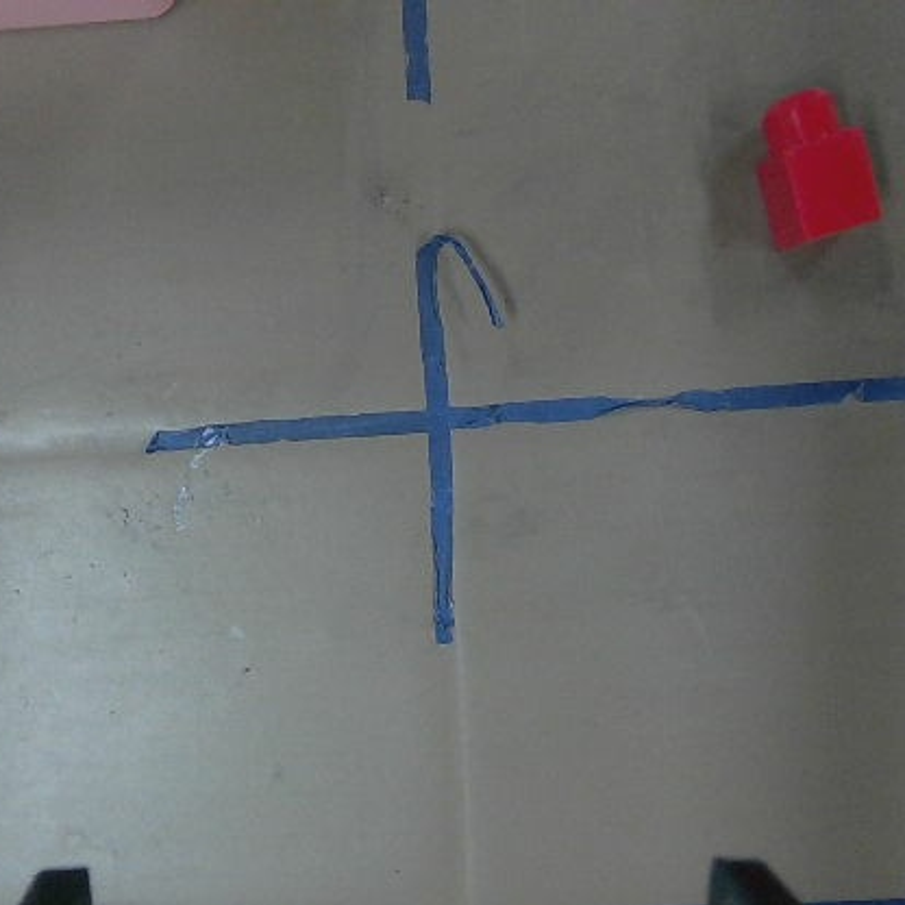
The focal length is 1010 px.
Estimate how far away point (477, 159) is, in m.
0.43
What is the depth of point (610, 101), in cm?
42.3
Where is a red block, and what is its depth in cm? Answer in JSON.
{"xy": [821, 194], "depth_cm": 39.4}
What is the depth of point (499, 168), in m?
0.43
